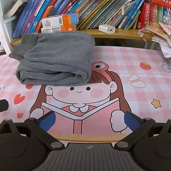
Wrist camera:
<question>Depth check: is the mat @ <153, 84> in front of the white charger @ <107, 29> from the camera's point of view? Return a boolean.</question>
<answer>true</answer>
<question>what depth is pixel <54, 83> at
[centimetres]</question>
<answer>The camera is 26.0 cm from pixel <54, 83>.</answer>
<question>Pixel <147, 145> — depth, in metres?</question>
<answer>Around 0.050 m.</answer>
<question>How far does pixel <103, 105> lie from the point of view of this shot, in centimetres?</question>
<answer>21.9 cm or so.</answer>
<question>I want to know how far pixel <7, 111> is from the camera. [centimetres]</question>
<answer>It's 21.7 cm away.</answer>
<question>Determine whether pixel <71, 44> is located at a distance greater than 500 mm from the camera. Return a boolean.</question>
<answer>false</answer>
